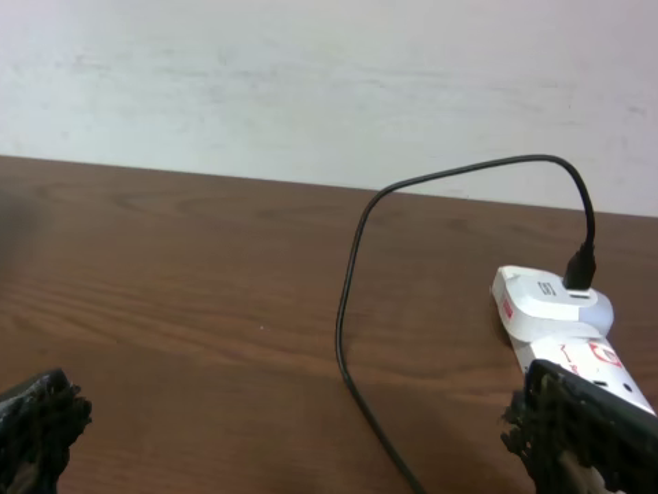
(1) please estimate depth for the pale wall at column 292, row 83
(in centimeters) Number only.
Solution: 56.1
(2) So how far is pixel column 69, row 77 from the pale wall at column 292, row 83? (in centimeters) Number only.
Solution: 31.0
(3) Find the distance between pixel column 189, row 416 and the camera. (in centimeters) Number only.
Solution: 28.1
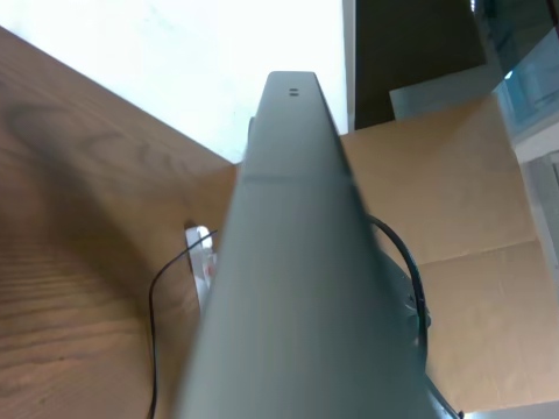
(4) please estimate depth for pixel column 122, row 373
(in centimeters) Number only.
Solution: 45.7
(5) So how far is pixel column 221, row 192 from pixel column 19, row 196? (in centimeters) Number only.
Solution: 66.3
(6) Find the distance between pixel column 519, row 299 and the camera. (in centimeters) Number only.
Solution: 98.7
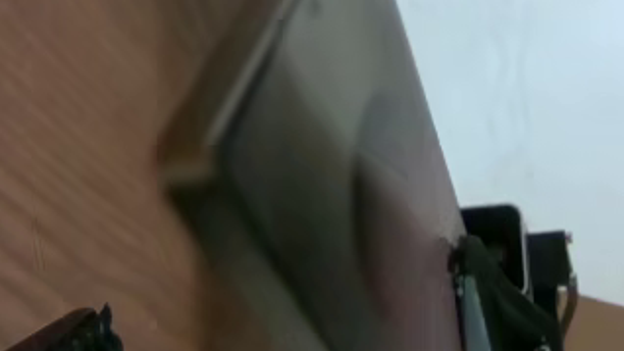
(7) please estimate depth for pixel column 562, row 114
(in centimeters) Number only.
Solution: 59.1
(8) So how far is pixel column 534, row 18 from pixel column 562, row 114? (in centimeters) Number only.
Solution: 14.0
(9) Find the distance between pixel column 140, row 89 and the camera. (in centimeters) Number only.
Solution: 40.0
